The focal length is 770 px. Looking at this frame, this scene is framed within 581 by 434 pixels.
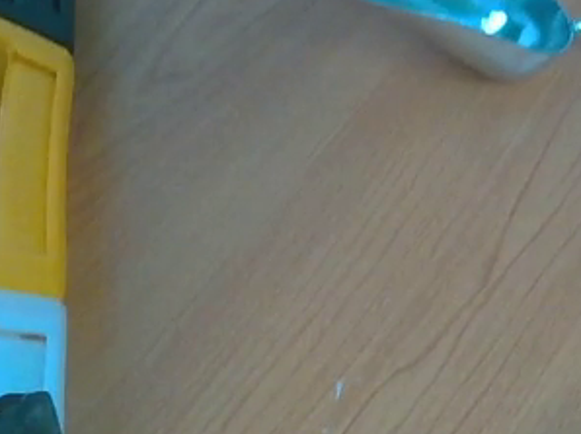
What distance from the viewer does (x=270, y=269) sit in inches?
13.28

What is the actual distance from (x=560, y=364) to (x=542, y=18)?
16.4 cm

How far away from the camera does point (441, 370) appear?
310 mm

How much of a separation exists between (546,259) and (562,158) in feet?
0.178

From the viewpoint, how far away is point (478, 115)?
0.364 meters

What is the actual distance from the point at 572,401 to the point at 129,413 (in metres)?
0.176

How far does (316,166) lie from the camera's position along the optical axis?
358 millimetres

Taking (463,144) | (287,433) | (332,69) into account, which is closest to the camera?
(287,433)

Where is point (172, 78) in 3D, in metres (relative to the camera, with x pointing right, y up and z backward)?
(-0.057, 0.069, -0.387)

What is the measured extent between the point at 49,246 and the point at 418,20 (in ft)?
0.601

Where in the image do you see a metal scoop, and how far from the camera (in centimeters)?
[464, 12], 34.4 centimeters

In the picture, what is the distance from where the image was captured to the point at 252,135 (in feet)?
1.210

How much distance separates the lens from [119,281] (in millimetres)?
341

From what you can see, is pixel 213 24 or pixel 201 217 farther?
pixel 213 24

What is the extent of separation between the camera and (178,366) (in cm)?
32.1

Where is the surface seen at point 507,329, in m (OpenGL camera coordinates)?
(0.092, -0.048, -0.315)

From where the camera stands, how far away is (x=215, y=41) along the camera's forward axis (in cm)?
39.6

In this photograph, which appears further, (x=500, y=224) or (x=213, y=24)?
(x=213, y=24)
